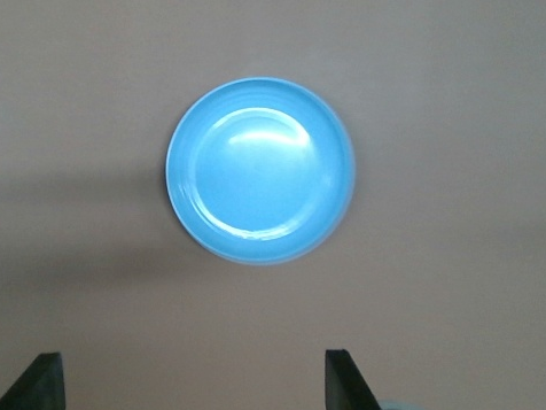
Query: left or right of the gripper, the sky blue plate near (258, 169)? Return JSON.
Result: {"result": "right"}
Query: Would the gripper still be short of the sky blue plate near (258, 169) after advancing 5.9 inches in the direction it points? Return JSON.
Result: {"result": true}
